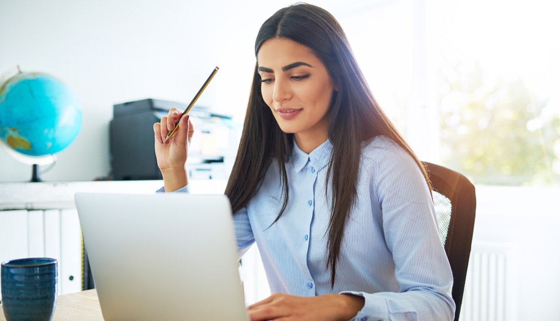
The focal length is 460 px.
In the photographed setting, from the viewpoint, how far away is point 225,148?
7.51 ft

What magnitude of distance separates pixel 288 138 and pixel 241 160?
14 centimetres

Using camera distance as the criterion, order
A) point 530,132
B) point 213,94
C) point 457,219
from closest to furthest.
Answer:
point 457,219 → point 530,132 → point 213,94

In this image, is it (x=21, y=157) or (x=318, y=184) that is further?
(x=21, y=157)

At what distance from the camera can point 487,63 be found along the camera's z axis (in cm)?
220

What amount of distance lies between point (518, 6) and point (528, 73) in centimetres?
32

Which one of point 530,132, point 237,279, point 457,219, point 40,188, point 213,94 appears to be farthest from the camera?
point 213,94

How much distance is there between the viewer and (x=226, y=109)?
2.85 metres

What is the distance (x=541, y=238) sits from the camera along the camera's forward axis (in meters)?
1.90

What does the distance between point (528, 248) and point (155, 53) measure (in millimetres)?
1987

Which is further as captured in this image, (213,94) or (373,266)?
(213,94)

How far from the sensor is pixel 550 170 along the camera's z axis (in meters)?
2.06

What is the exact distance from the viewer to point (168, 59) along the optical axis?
2.45 m

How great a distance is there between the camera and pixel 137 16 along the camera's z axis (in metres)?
2.28

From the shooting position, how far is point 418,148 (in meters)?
2.40

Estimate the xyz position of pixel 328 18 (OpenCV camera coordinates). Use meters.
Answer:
(0.11, -0.33, 1.06)

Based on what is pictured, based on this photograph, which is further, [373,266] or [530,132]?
[530,132]

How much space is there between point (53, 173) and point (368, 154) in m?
1.43

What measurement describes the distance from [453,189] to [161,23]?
76.2 inches

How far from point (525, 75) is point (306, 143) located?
145 cm

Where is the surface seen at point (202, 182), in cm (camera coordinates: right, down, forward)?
(-35, 10, 207)

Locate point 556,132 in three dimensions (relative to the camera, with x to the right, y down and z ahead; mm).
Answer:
(1233, -123, 2031)

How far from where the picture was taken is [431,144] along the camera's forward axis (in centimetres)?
236
